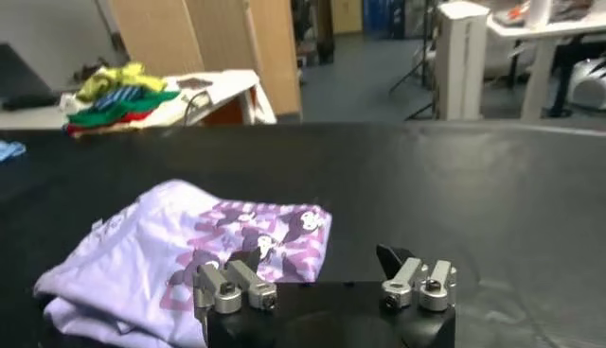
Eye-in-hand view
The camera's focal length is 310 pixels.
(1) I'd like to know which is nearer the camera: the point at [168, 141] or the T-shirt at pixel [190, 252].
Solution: The T-shirt at pixel [190, 252]
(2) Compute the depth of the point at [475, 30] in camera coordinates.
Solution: 106.2 centimeters
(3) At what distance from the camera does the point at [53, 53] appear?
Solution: 336.7 centimeters
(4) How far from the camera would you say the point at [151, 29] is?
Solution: 223.1 centimeters
